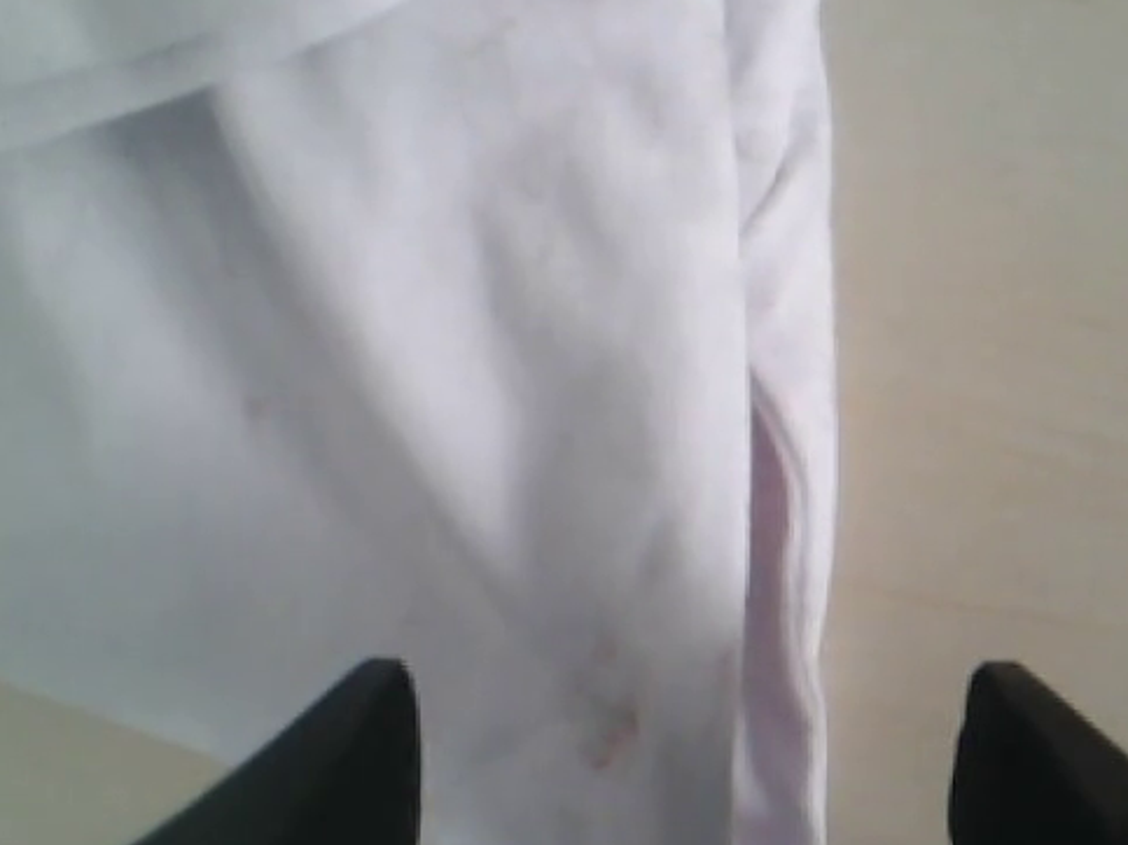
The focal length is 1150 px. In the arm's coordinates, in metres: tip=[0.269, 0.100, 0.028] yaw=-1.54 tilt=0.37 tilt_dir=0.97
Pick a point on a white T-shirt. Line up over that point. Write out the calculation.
White T-shirt: at (470, 393)
Where the gripper would land: (750, 663)
Error right in the picture ≈ -0.038 m
Error up in the picture ≈ 0.032 m
Picture right, in the arm's axes = (cos(yaw), sin(yaw)) = (cos(-1.54), sin(-1.54)) = (0.031, -1.000)
Picture up, in the arm's axes = (-sin(yaw), cos(yaw)) = (1.000, 0.031)
Move = error right × picture right + error up × picture up = -0.038 × (0.031, -1.000) + 0.032 × (1.000, 0.031) = (0.031, 0.039) m
New position = tip + move = (0.269, 0.100) + (0.031, 0.039) = (0.300, 0.139) m
Length of the move = √(0.031² + 0.039²) = 0.050 m
Lined up already (within 0.02 m)? 0.050 ≥ 0.02, so no
